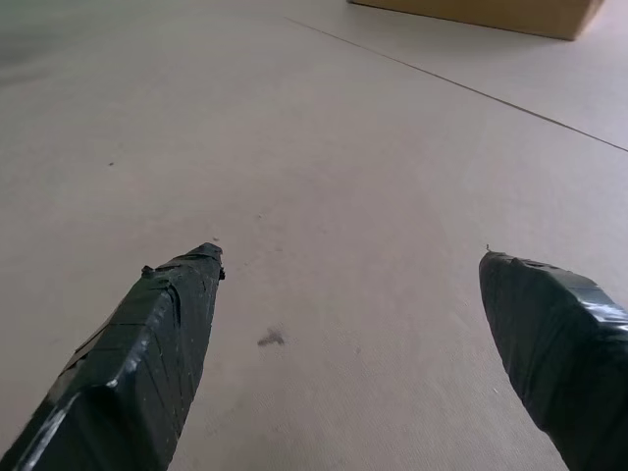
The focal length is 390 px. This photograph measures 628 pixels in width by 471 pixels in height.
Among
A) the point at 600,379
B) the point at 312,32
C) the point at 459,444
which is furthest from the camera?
the point at 312,32

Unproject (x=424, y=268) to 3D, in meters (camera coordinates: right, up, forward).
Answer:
(0.049, -0.014, 0.164)

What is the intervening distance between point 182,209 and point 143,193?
2.7cm

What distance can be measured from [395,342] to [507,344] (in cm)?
5.8

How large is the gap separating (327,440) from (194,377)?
0.058 metres

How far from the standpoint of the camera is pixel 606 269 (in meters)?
0.159

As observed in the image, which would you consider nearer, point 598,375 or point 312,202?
point 598,375

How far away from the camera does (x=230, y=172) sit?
0.214 meters

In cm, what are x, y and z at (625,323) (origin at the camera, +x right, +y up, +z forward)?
(5.2, -1.4, 6.3)

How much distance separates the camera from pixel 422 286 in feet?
0.517

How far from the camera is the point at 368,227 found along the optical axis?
18.2 centimetres

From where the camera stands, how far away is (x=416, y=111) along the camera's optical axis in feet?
0.813

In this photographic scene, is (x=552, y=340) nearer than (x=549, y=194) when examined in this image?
Yes

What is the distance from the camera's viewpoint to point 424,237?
0.175 meters

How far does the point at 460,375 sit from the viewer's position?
0.131 metres

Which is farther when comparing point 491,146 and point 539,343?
point 491,146

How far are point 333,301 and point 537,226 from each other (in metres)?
0.102

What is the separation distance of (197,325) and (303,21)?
1.188ft

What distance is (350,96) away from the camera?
26.6 cm

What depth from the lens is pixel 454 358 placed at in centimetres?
13.6

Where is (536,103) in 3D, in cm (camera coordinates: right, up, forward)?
(14.7, 8.5, 24.8)

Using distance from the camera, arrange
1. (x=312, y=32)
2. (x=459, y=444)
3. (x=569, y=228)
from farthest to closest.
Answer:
1. (x=312, y=32)
2. (x=569, y=228)
3. (x=459, y=444)

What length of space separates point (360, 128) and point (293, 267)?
0.374 ft
